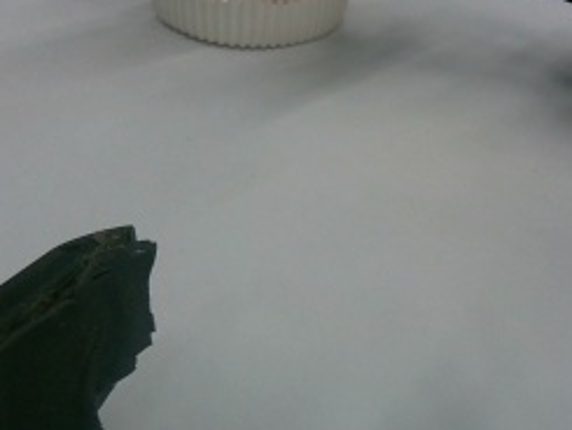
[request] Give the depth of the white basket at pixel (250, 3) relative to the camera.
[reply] ~331 mm
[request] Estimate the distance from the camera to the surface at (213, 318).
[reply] ~187 mm
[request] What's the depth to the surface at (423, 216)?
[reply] ~239 mm
